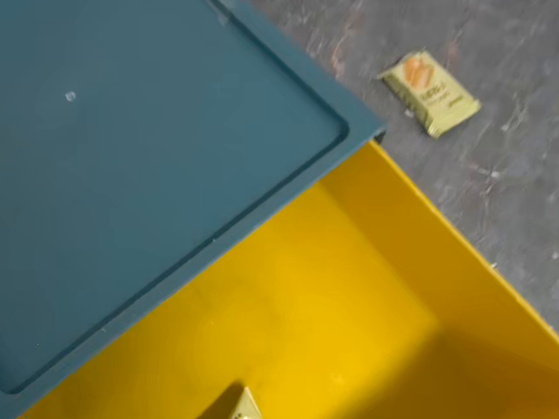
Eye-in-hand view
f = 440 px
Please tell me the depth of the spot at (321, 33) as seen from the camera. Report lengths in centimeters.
50.4 centimeters

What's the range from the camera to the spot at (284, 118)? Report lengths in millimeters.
190 millimeters

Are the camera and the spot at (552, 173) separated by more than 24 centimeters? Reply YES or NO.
YES

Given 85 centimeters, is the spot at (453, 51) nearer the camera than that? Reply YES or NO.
YES

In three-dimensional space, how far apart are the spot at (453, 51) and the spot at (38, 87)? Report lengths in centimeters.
43.4 centimeters

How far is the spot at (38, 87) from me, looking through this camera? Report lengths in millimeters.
187 millimeters

